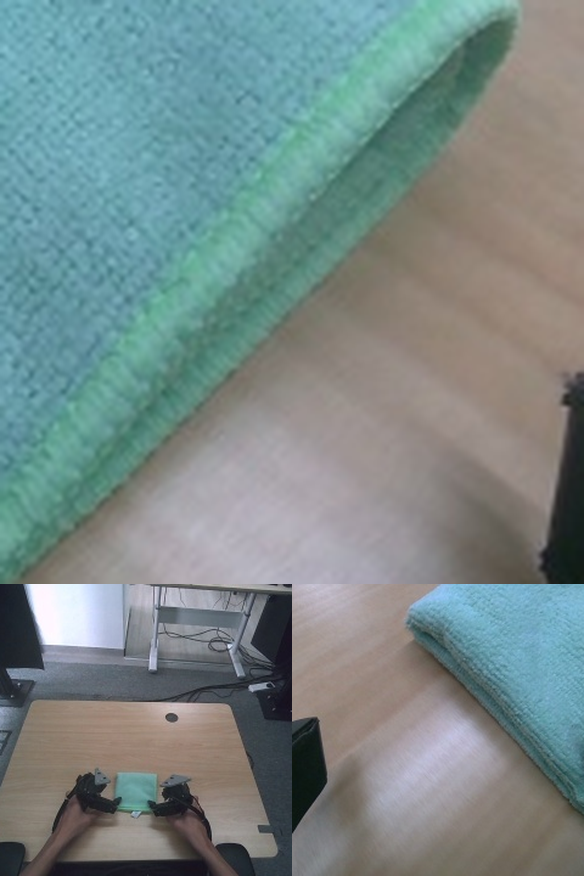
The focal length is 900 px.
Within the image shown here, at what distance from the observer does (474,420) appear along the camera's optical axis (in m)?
0.119

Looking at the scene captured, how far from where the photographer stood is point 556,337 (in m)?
0.127

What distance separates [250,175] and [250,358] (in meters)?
0.034

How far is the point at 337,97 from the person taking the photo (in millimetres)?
91

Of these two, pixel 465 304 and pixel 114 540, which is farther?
pixel 465 304

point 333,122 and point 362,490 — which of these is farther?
point 362,490

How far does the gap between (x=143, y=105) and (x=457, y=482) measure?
0.194 ft

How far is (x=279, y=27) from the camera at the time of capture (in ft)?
0.305

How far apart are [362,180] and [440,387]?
0.030 m

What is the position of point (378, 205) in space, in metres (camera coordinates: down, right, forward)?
(-0.011, 0.011, 0.125)

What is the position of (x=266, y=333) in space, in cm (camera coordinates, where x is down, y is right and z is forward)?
(0.5, -0.4, 11.7)

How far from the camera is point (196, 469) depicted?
109 mm

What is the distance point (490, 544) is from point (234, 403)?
3.5 centimetres

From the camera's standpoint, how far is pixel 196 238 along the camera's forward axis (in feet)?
0.291

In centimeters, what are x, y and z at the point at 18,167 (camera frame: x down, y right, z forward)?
(-1.3, -2.9, 9.2)

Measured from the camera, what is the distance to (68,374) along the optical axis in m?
0.086

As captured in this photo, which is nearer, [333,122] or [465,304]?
[333,122]

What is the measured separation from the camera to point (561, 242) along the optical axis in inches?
5.33

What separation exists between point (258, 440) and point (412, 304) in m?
0.029

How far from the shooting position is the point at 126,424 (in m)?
0.086
